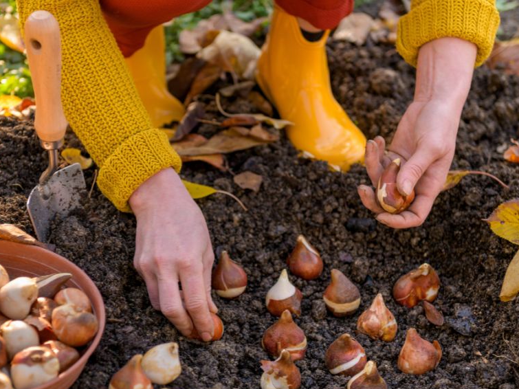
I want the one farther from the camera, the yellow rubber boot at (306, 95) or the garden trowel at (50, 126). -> The yellow rubber boot is more distant.
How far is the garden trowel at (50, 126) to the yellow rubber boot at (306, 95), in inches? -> roughly 18.2 in
